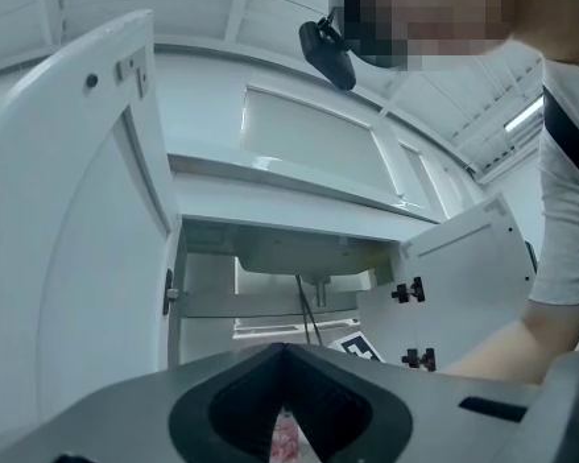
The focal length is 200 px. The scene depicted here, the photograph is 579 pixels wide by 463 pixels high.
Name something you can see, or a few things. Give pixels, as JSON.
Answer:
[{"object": "bottle", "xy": [284, 437]}]

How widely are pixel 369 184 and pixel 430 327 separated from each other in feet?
4.588

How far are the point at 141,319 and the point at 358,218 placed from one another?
1.513ft

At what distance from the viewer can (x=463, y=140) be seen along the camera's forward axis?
8.616ft

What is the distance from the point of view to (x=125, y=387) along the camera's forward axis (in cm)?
5.4

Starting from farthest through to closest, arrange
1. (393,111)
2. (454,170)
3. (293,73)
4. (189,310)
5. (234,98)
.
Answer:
(454,170) → (393,111) → (293,73) → (234,98) → (189,310)

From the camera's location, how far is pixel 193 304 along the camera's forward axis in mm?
623

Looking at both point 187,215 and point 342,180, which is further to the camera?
point 342,180

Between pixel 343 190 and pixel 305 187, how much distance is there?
0.098 meters

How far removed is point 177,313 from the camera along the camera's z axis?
0.567 meters

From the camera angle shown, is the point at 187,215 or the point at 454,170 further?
the point at 454,170

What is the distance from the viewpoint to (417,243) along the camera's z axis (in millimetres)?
471

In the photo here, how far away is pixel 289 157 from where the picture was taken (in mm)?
1365

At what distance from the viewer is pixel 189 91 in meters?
1.090

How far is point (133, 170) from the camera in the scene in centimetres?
14.4

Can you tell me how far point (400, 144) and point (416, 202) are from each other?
76.4 cm

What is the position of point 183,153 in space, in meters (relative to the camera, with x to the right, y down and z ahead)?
(-0.189, -0.142, 0.324)

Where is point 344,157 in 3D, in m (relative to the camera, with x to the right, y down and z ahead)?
(0.469, -0.635, 1.617)
